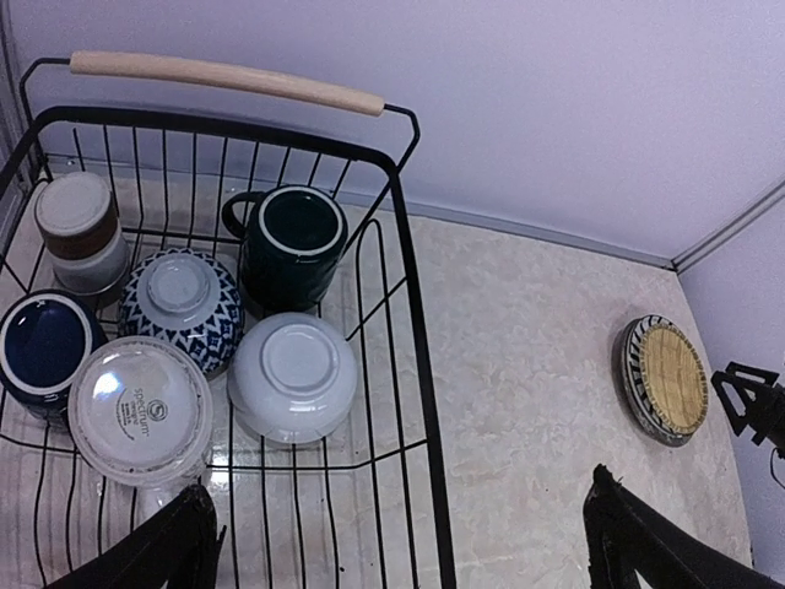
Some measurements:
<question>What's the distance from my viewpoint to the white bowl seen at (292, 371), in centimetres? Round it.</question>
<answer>31 centimetres.</answer>
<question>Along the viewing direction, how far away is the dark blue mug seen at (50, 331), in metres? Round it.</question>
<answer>0.22 metres.</answer>
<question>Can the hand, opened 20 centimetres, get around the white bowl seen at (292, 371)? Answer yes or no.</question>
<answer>Yes.</answer>
